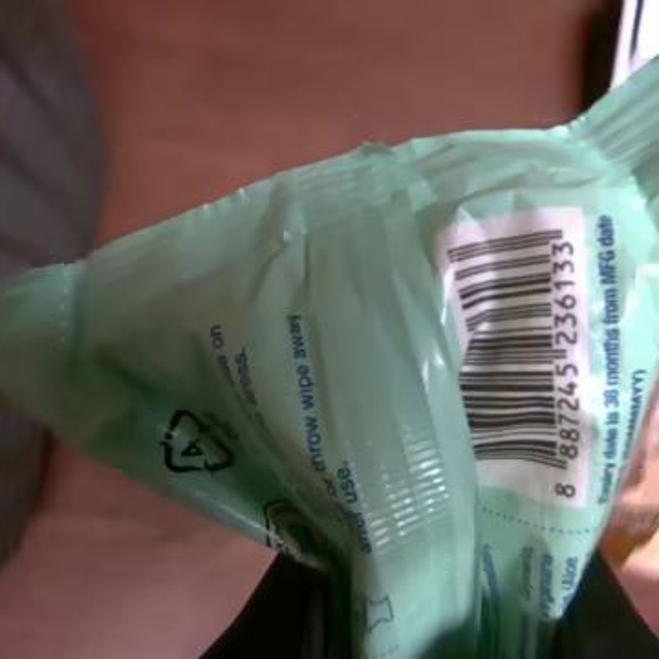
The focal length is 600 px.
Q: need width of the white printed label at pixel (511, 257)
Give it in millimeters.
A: 15
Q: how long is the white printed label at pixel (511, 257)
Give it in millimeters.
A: 33
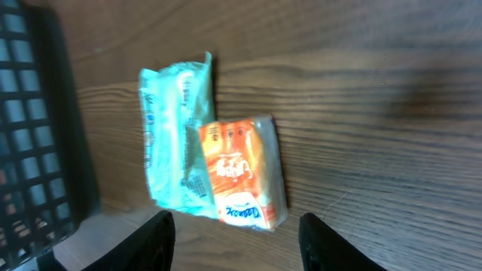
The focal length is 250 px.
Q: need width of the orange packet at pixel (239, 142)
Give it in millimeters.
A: 51
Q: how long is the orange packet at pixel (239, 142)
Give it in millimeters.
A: 72
